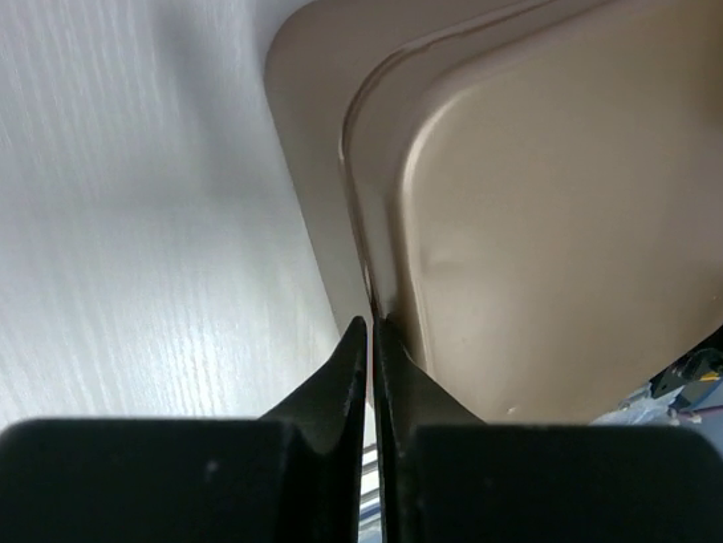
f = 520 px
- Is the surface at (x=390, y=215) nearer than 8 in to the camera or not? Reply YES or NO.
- YES
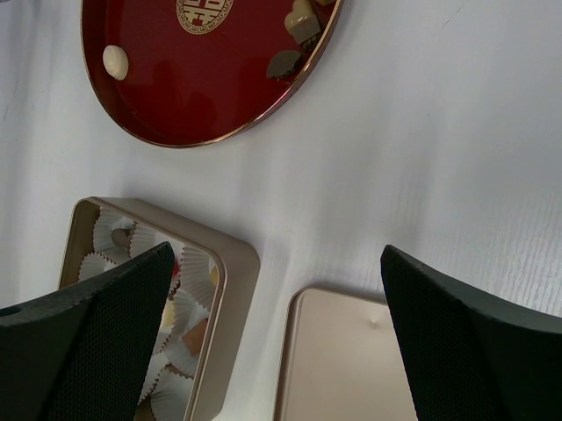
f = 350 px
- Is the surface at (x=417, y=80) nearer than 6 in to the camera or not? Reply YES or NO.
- NO
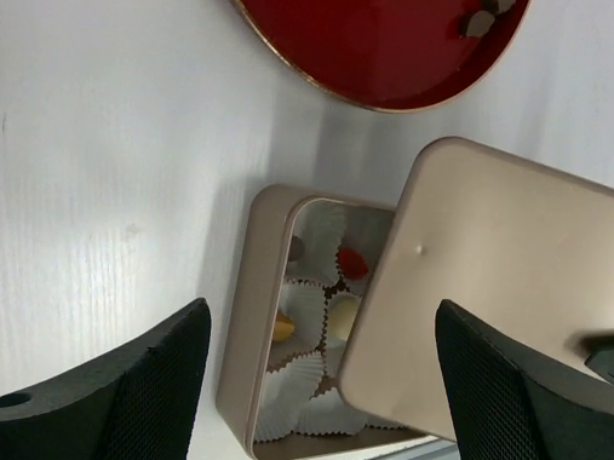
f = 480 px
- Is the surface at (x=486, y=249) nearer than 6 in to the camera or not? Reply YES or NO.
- NO
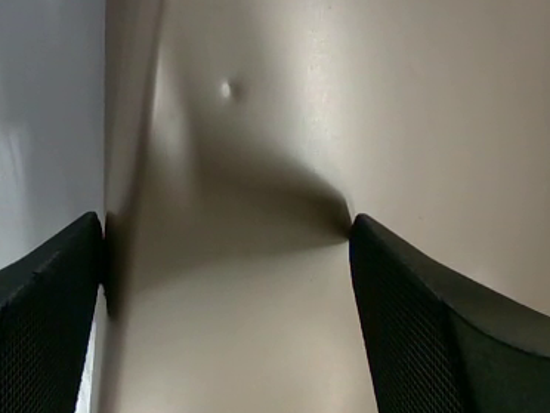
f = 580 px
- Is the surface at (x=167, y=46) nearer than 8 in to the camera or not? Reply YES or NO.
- YES
